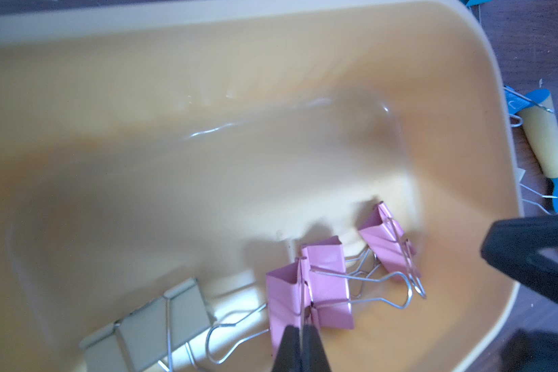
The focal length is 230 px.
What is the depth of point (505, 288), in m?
0.14
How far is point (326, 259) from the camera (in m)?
0.14
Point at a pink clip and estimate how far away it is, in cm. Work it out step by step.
Pixel: (323, 257)
Opposite edges: (319, 242), (334, 327)
Size in pixels = sqrt((334 - 319)**2 + (327 - 242)**2) = 86 px
Physical size ~ 5.2 cm
Depth = focal length * physical size / size in pixels = 230 * 5.2 / 86 = 13.9 cm
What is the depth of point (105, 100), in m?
0.08
